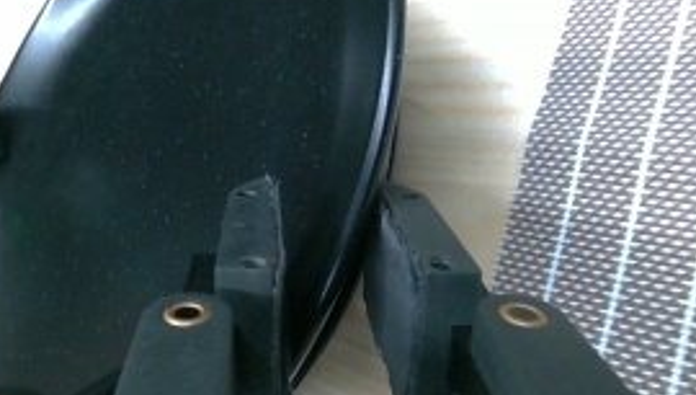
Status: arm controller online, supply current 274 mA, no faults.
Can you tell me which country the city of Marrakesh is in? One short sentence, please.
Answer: Marrakesh is in Morocco.
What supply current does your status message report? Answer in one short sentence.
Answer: The reported supply current is 274 mA.
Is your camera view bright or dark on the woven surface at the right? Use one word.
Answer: Bright
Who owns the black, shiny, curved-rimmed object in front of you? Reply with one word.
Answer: Unknown
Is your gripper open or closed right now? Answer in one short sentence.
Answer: My gripper is open, with a gap between its two fingers.
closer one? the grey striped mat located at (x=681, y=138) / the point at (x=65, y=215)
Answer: the grey striped mat located at (x=681, y=138)
